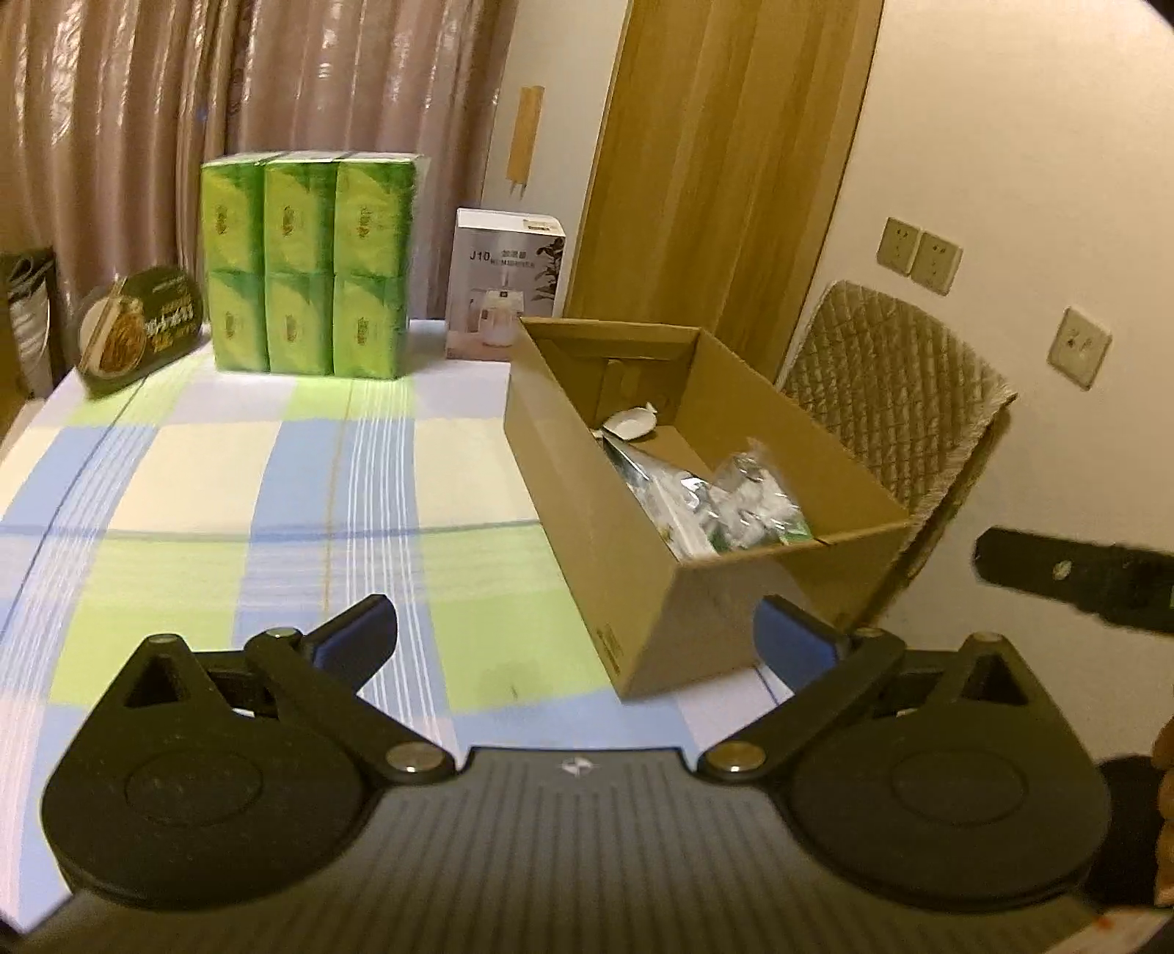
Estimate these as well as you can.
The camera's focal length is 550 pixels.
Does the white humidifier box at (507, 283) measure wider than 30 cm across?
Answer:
no
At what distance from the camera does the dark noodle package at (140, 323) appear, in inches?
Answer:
approx. 19.4 in
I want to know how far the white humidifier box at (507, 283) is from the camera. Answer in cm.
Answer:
approx. 64.8 cm
